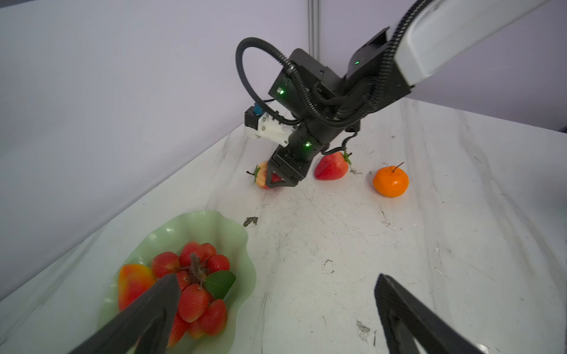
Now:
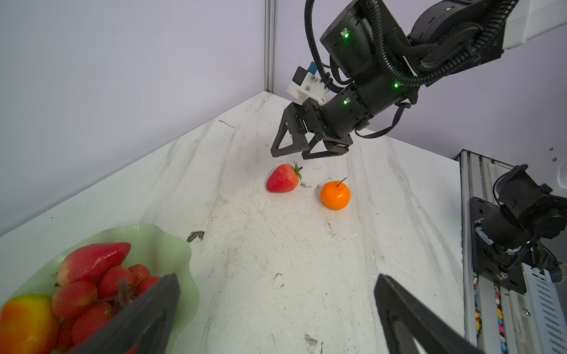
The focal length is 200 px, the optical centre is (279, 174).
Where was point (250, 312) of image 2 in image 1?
[302, 293]
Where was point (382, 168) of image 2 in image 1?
[451, 149]
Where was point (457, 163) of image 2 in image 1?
[565, 137]
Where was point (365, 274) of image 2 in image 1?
[426, 267]
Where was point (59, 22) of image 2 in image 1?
[136, 45]
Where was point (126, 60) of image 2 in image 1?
[186, 67]
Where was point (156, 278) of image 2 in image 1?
[220, 256]
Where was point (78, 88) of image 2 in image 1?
[153, 97]
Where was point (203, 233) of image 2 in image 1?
[256, 218]
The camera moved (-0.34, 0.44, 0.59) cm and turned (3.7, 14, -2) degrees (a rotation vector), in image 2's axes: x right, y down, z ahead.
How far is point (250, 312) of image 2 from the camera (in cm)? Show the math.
In image 1: (302, 293)
Lens distortion: small, but non-square pixels can throw off triangulation
Depth by eye ≈ 29.6 cm
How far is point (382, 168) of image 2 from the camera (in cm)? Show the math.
In image 1: (451, 149)
Lens distortion: small
With the camera's turn undone = (451, 149) rotated by (-3.7, -14, 2) degrees = (379, 169)
Shift in x = 379 - 382 = -3 px, too small to triangulate
Depth by eye ≈ 53.5 cm
